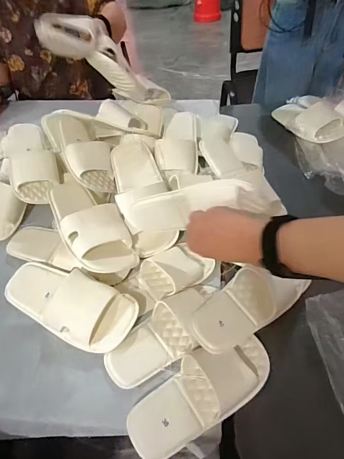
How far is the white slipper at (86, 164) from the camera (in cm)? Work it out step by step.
Opposite edges: (95, 140), (95, 192)
Real size parallel to the image plane ≈ 12.0 cm
Size in pixels = 192 − 140 = 52 px
Focal length ≈ 320 px
Depth = focal length × real size ÷ size in pixels = 320 × 12.0 ÷ 52 = 73.8 cm
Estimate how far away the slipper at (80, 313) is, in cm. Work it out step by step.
Opposite edges: (11, 276), (128, 334)
Real size parallel to the image plane ≈ 22.8 cm
Size in pixels = √((128 − 11)² + (334 − 276)²) = 131 px
Depth = focal length × real size ÷ size in pixels = 320 × 22.8 ÷ 131 = 55.7 cm
